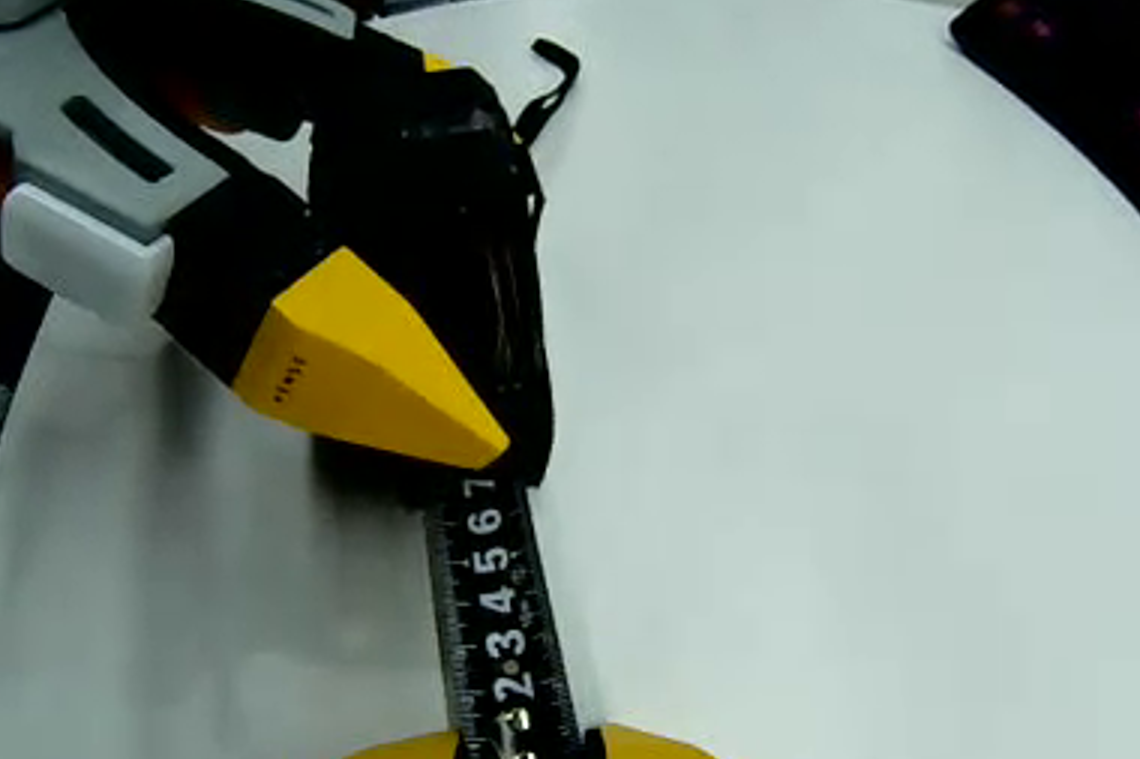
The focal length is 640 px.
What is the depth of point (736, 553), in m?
0.146
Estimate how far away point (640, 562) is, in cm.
14.7
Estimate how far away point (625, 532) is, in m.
0.152
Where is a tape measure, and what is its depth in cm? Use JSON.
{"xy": [511, 709], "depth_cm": 11.8}
